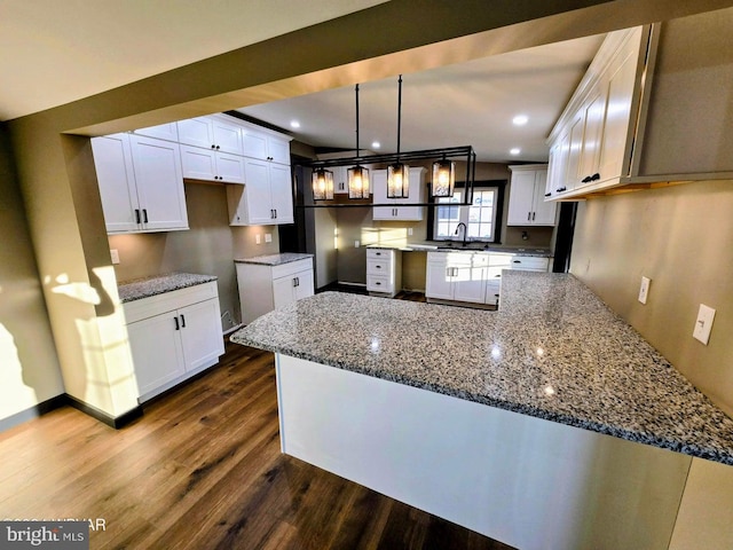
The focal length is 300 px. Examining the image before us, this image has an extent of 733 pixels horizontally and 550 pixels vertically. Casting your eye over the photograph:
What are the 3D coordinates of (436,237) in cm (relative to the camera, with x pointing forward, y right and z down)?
(530, 126, -66)

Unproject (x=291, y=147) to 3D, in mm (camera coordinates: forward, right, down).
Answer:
(4680, -1181, -2011)

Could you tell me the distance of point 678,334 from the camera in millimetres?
1135

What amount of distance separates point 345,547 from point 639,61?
2.31 metres

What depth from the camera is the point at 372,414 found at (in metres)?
1.51

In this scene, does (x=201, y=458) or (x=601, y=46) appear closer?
(x=601, y=46)

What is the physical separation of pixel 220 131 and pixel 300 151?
1857 mm

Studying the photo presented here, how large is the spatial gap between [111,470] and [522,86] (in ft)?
11.9

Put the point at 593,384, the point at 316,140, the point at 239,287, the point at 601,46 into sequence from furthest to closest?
the point at 316,140, the point at 239,287, the point at 601,46, the point at 593,384

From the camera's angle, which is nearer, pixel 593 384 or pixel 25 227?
pixel 593 384

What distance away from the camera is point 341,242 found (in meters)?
5.96

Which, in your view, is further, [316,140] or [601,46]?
[316,140]

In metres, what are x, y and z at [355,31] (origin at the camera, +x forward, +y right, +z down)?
(1.02, -0.04, -0.83)

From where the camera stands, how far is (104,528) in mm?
1483

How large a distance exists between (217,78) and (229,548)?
214cm

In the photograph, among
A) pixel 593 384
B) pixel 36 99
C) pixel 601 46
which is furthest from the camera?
pixel 36 99

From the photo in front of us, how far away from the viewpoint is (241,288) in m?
3.86

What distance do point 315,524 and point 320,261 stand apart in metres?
4.38

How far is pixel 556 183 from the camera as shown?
8.71ft

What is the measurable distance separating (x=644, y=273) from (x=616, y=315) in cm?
36

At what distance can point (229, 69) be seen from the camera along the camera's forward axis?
1.26m

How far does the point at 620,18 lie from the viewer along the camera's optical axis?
80 centimetres

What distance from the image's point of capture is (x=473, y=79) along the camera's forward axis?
6.59 ft
